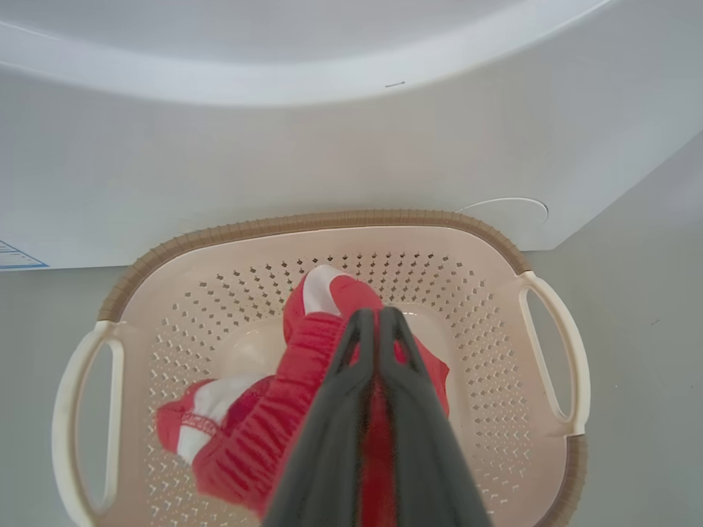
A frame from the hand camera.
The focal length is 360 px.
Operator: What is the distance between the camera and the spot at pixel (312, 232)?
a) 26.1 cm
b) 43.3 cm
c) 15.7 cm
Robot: a
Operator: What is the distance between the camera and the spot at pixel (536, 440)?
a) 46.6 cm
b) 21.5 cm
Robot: b
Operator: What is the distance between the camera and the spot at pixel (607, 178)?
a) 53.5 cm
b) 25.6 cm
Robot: b
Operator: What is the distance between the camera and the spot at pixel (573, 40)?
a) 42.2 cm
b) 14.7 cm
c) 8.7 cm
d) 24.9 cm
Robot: b
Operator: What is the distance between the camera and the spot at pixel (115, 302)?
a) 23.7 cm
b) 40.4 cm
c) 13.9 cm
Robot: a
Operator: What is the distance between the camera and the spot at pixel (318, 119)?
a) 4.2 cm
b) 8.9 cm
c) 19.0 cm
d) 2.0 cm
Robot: c
